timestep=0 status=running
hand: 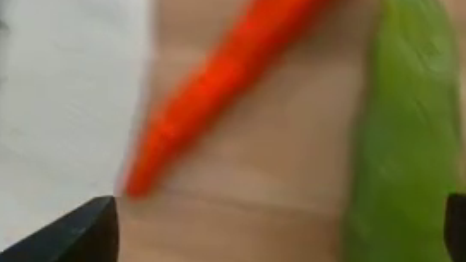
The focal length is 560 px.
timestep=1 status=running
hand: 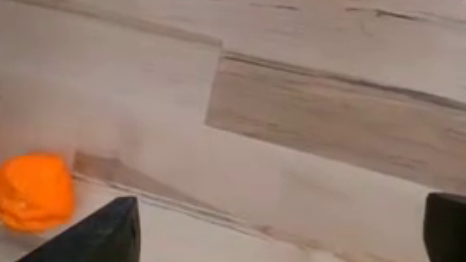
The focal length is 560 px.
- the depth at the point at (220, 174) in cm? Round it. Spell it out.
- twenty-nine centimetres
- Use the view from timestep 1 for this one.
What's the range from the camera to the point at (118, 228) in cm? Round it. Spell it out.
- nine centimetres
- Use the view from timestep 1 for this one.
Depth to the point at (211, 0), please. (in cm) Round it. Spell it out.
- twenty-six centimetres
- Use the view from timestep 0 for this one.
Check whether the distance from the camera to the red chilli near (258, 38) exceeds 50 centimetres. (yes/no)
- no
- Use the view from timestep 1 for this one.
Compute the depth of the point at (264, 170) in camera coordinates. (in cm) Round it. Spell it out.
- twenty-eight centimetres
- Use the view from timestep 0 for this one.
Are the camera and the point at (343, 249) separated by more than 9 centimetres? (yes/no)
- yes
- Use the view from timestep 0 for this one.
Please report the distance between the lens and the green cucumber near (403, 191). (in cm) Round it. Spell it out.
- twenty centimetres
